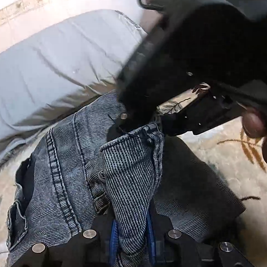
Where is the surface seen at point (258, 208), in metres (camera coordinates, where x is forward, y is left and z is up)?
(0.146, -0.149, -0.080)

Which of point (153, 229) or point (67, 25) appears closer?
point (153, 229)

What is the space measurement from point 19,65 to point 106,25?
0.319m

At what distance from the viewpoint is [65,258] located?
5.4 cm

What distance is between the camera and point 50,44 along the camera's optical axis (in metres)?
0.450

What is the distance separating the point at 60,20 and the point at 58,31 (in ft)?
0.998

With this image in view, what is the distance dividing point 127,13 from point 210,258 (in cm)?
100.4

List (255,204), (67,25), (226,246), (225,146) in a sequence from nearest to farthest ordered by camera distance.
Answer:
(226,246) → (255,204) → (225,146) → (67,25)

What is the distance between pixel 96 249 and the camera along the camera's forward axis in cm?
6.5

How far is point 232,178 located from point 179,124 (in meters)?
0.113

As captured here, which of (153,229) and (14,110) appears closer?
(153,229)

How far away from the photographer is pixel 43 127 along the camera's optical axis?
440 mm

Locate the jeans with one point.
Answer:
[63, 168]

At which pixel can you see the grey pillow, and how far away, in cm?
(52, 69), 42.9 cm

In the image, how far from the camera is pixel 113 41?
0.496 meters

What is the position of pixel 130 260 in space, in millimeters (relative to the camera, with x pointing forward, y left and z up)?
(83, 1, -77)

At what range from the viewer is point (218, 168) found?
0.692 feet

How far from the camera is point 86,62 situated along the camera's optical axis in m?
0.454

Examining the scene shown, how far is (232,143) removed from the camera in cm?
24.0
